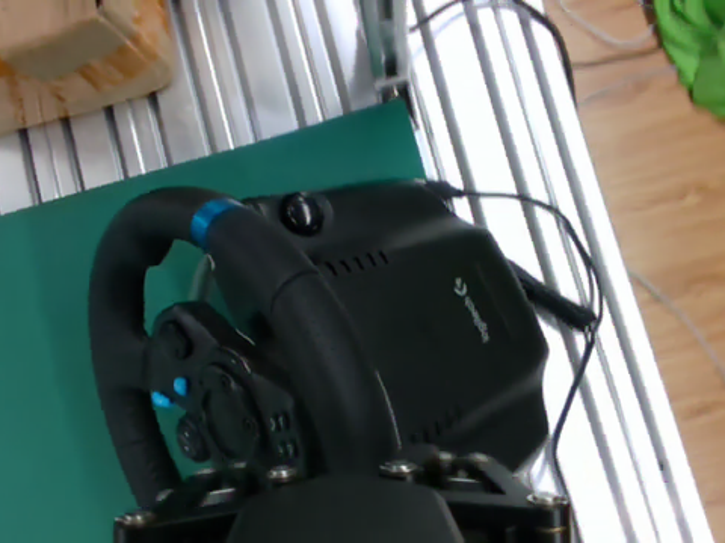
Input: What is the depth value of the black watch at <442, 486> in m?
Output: not in this picture
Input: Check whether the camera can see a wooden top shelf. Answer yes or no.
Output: no
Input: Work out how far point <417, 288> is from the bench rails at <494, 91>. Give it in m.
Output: around 0.209m
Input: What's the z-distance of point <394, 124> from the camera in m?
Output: around 0.550m
